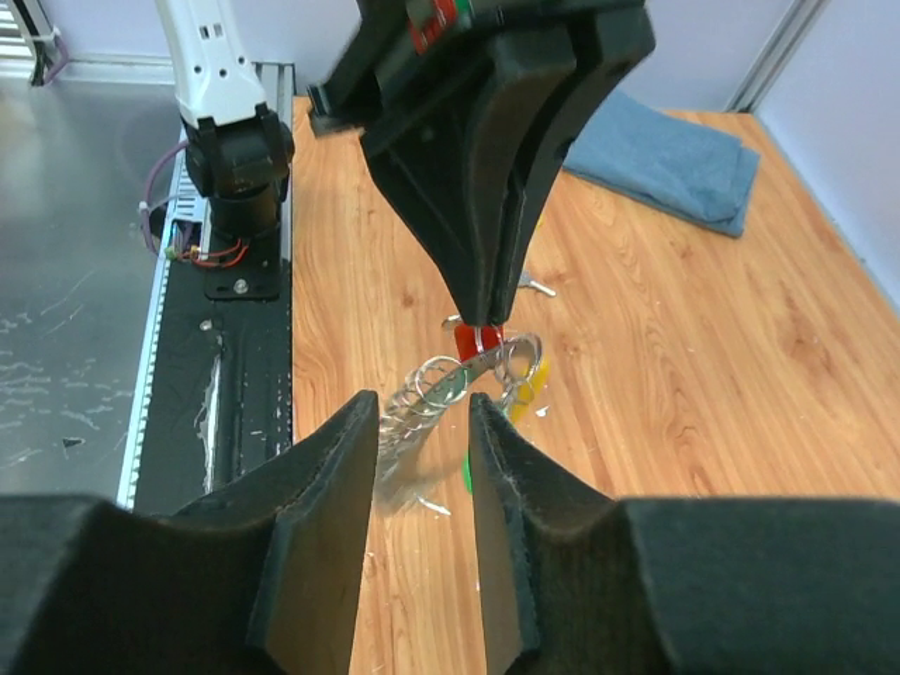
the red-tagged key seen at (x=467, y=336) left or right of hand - right
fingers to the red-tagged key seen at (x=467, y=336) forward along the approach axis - 6.7 cm
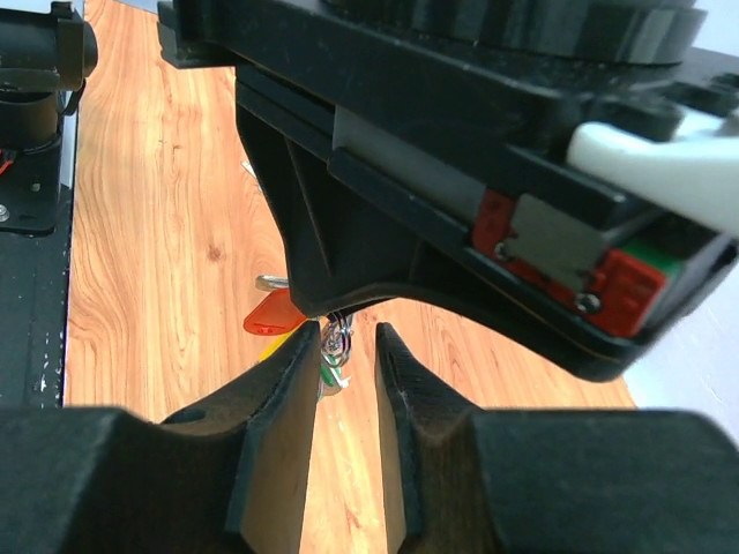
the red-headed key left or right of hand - left
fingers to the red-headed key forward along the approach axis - 2.2 cm
